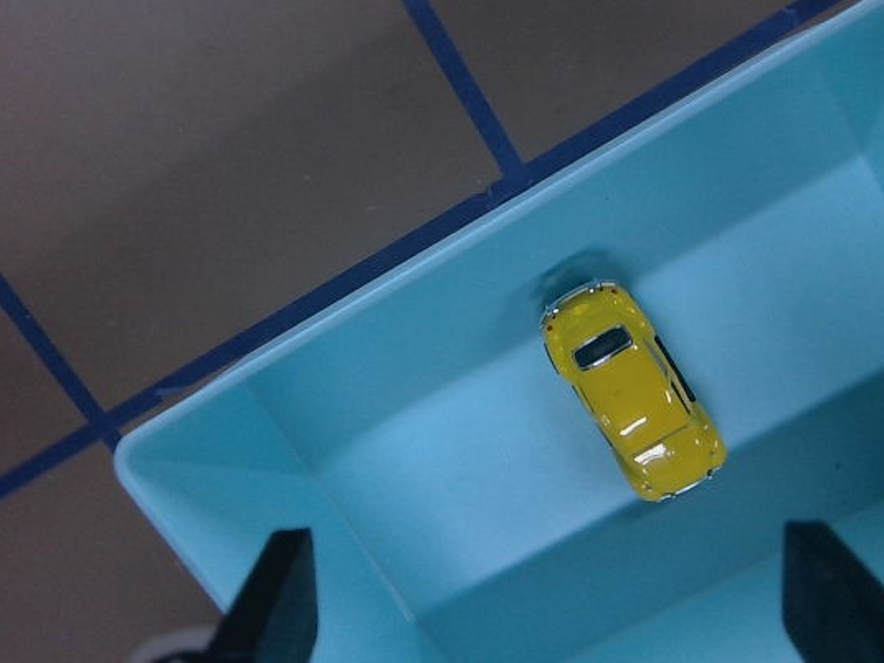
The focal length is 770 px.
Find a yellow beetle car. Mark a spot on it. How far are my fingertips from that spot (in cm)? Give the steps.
Where the fingertips would meet: at (544, 543), depth ~ 16.0 cm
Yellow beetle car: at (603, 344), depth ~ 32.7 cm
Forward = object depth - fingertip depth = 32.7 - 16.0 = 16.7 cm
Right of the fingertips ~ 3.8 cm
Down from the fingertips ~ -2.4 cm
Total distance = sqrt(forward**2 + right**2 + down**2) = sqrt(16.7**2 + 3.8**2 + (-2.4)**2) = 17.3 cm
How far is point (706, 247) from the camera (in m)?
0.353
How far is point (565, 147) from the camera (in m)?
0.346
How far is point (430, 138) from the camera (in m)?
0.347
